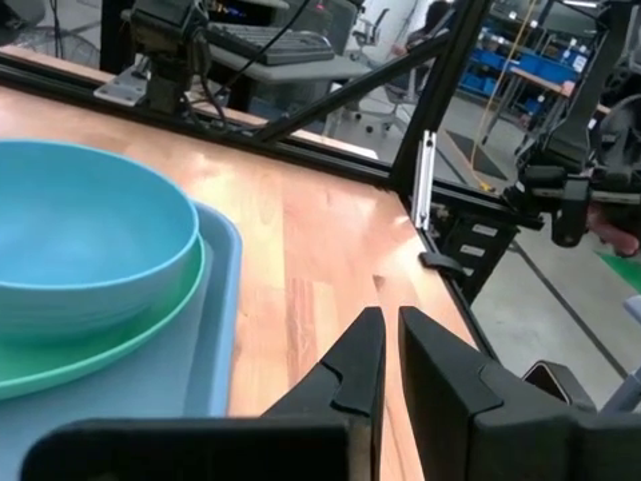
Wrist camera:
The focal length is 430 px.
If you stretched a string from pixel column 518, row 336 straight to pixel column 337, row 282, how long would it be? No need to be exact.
213cm
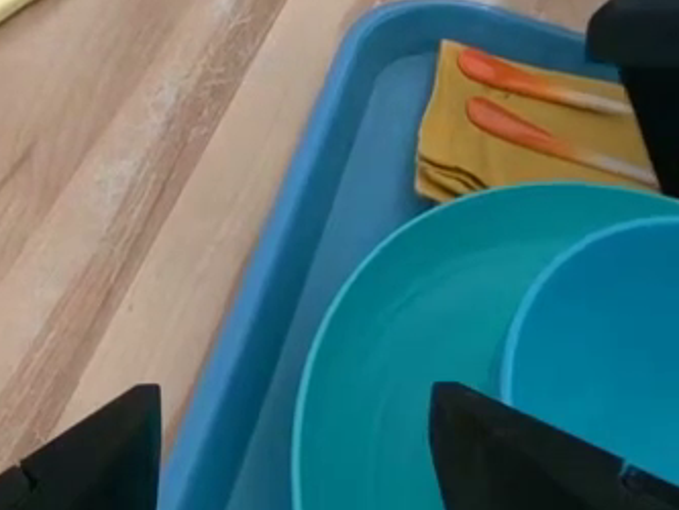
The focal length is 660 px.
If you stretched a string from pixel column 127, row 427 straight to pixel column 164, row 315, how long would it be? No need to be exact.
17cm
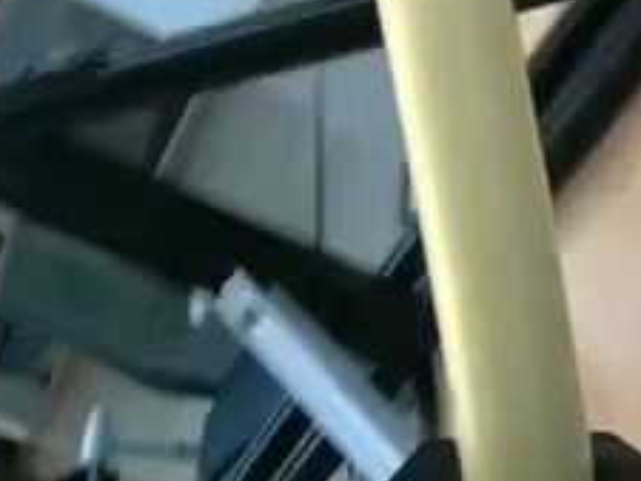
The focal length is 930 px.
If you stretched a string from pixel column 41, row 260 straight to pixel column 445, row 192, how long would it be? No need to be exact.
201cm
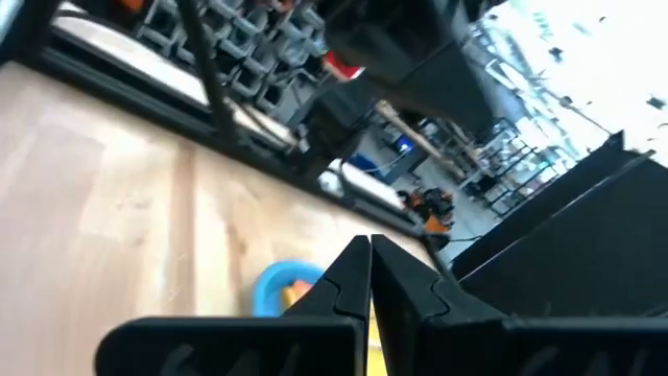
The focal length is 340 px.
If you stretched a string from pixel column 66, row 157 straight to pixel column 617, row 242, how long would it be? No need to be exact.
134cm
